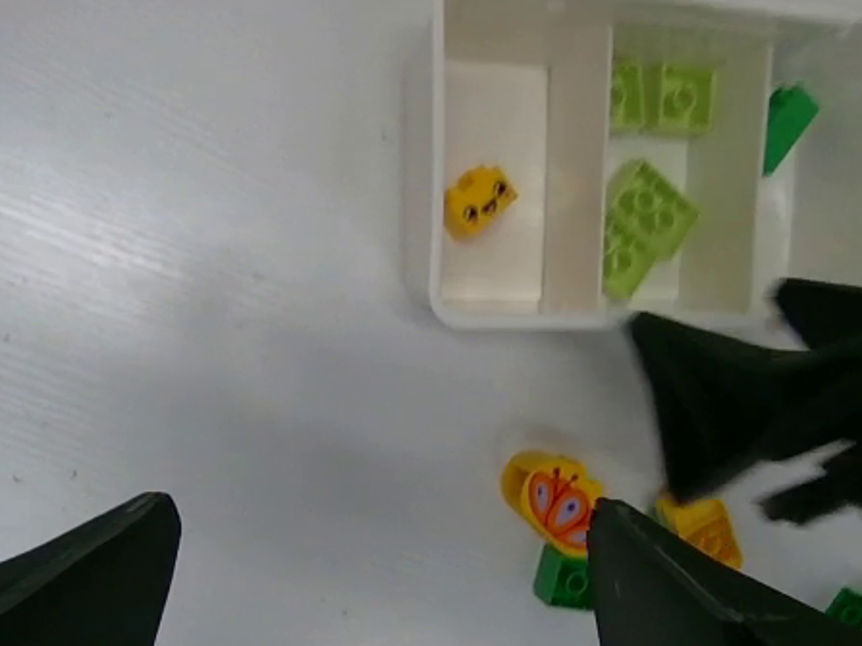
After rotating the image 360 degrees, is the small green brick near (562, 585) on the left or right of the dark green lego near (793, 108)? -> left
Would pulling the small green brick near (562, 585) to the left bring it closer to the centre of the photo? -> yes
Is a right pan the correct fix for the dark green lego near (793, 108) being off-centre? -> yes
